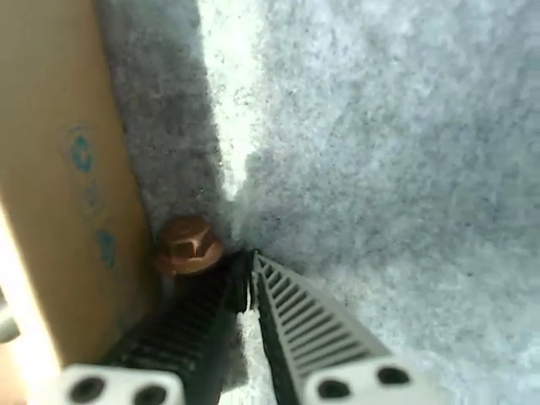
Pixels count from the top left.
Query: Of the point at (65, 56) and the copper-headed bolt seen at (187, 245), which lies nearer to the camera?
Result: the point at (65, 56)
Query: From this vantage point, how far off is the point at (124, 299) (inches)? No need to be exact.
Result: around 4 in
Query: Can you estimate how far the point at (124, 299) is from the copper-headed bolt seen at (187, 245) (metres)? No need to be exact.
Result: around 0.02 m
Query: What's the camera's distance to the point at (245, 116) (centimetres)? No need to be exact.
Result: around 10 cm
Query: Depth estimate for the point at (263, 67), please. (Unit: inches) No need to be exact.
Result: around 4 in
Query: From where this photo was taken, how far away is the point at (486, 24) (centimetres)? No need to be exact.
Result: around 9 cm
